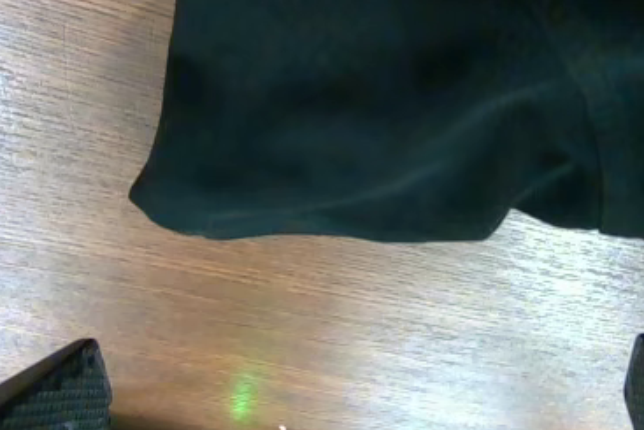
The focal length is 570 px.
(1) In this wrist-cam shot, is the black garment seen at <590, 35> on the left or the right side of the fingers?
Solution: It's right for the black garment seen at <590, 35>.
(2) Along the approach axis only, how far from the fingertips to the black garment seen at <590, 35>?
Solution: Around 4.7 centimeters forward.
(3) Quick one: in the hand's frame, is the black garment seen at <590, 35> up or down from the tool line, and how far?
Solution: Go 4.5 centimeters up.
